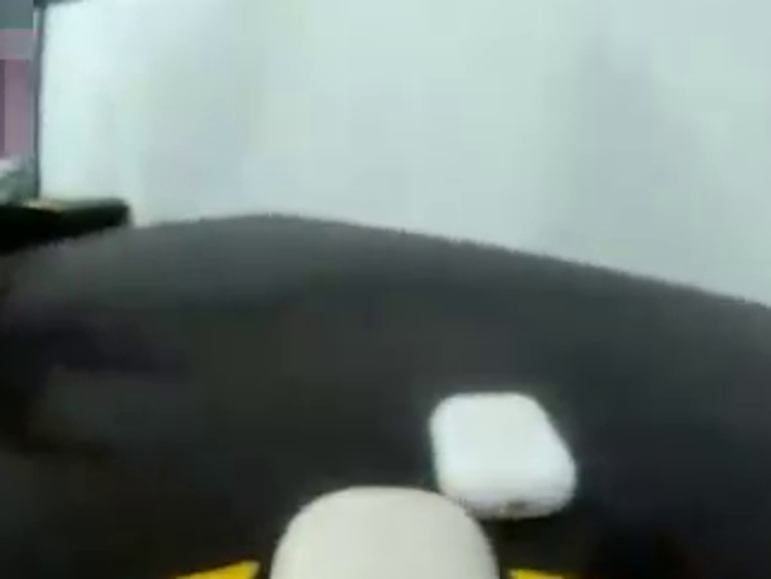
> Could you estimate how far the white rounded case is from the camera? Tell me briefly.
In this image, the depth of the white rounded case is roughly 15.3 cm.
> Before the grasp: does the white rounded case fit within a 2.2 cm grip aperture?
nope
